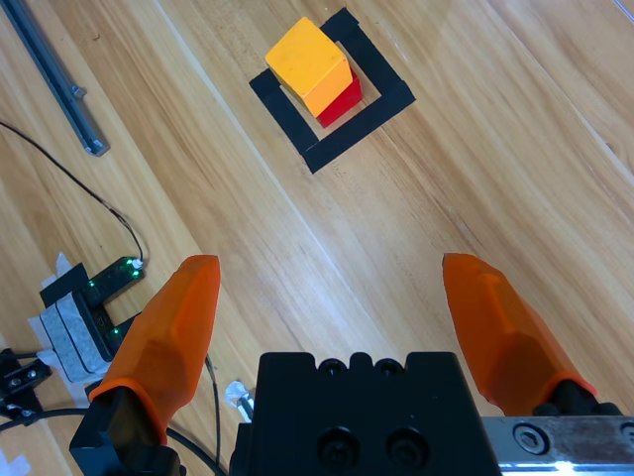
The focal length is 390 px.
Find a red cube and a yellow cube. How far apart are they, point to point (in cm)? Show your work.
Red cube: at (351, 96), depth ≈ 30.0 cm
Yellow cube: at (307, 61), depth ≈ 24.6 cm
Difference across the image ≈ 3.3 cm
Depth difference = 30.0 - 24.6 = 5.4 cm
Straight-line distance = √(difference across the image² + depth difference²) = √(3.3² + 5.4²) = 6.3 cm
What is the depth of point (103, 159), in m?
0.365
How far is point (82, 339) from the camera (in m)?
0.340
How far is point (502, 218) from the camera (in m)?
0.294
